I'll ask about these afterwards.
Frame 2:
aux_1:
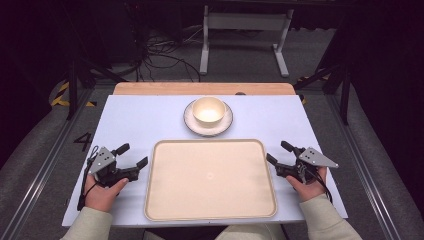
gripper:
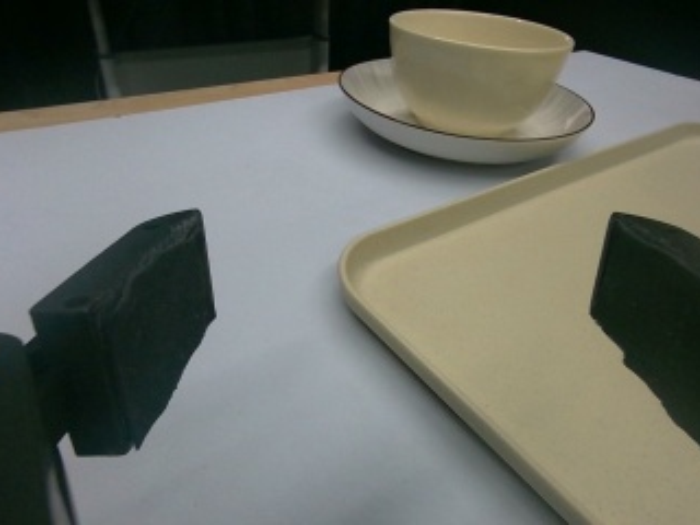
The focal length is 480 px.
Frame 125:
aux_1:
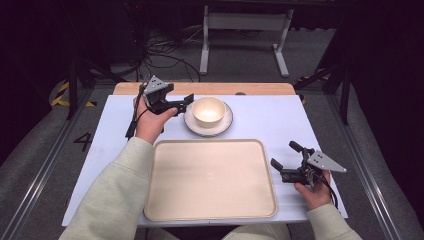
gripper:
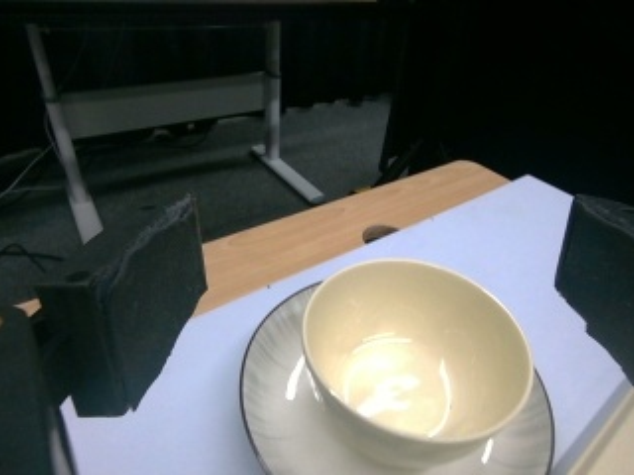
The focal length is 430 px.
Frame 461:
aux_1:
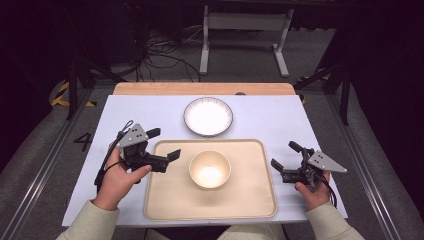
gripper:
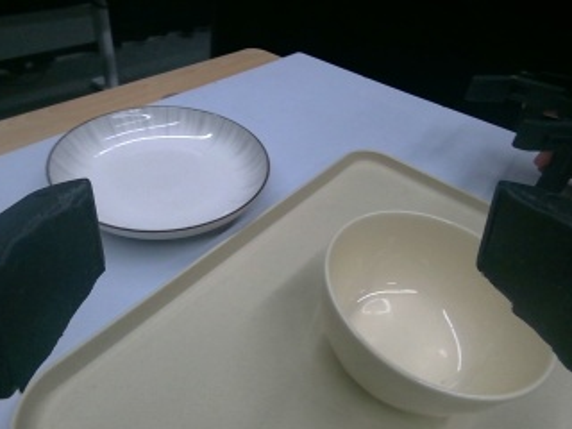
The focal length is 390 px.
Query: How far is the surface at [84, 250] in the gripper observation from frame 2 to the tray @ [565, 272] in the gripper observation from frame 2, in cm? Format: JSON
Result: {"answer_cm": 21.6}
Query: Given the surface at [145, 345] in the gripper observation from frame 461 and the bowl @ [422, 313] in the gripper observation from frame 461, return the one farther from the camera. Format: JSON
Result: {"answer": "bowl @ [422, 313] in the gripper observation from frame 461"}
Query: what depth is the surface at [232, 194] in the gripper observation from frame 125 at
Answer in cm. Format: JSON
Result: {"answer_cm": 175.5}
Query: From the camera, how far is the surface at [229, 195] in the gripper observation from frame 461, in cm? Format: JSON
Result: {"answer_cm": 33.4}
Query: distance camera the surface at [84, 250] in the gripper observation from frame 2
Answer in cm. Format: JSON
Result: {"answer_cm": 21.1}
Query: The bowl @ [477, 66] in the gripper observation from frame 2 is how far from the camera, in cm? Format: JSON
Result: {"answer_cm": 27.2}
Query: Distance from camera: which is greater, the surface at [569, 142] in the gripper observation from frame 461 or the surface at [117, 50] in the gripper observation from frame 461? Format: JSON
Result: {"answer": "surface at [117, 50] in the gripper observation from frame 461"}
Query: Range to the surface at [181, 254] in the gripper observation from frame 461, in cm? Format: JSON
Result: {"answer_cm": 28.7}
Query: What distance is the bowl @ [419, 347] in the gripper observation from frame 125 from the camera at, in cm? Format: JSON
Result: {"answer_cm": 29.1}
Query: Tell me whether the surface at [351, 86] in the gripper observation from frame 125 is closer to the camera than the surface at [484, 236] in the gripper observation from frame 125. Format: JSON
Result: {"answer": false}
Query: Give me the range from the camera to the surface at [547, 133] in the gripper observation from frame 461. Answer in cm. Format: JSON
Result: {"answer_cm": 31.3}
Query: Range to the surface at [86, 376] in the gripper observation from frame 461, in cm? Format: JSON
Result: {"answer_cm": 20.8}
